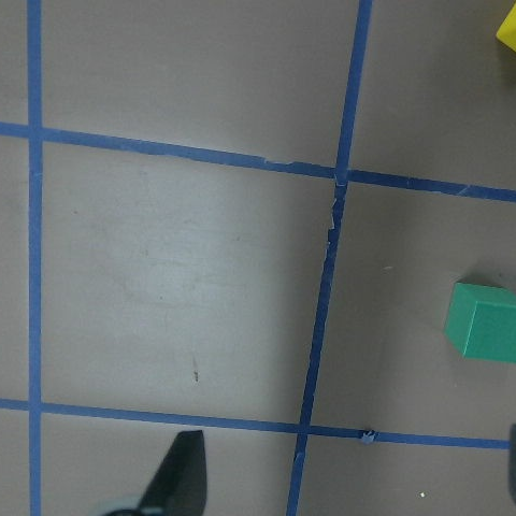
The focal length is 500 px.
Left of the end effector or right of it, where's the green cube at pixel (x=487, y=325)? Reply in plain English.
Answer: To grasp the green cube at pixel (x=487, y=325), the jaws have to slide right.
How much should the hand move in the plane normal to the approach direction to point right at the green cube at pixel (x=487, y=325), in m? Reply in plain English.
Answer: The sideways and vertical offset from the gripper's axis to the green cube at pixel (x=487, y=325) is 0.123 metres to the right and 0.021 metres down.
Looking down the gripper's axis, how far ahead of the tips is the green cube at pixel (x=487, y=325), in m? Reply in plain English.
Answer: Along the gripper's pointing direction, the green cube at pixel (x=487, y=325) lies ahead of the fingertips by 0.236 metres.
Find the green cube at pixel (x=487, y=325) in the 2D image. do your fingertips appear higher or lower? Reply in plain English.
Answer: In the 2D image, the fingertips appear lower than the green cube at pixel (x=487, y=325).
